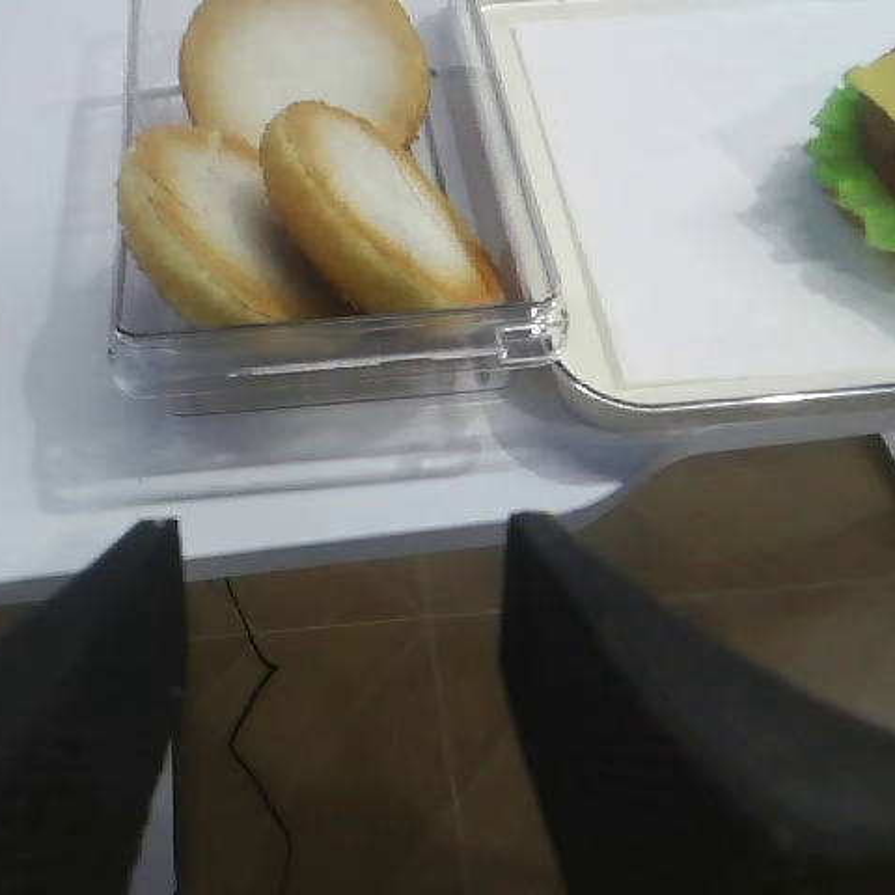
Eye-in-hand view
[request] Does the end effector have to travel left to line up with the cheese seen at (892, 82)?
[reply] no
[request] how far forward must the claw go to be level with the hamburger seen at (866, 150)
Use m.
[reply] Approximately 0.231 metres.
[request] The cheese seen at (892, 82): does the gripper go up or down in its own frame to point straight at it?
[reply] Move the gripper up.
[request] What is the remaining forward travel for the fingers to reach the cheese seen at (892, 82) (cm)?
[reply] 22.6 centimetres in the pointing direction.
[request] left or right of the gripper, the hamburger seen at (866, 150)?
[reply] Pretty sure it's right.
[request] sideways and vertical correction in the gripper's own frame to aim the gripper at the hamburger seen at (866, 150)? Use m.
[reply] Move 0.190 metres right and 0.035 metres up.
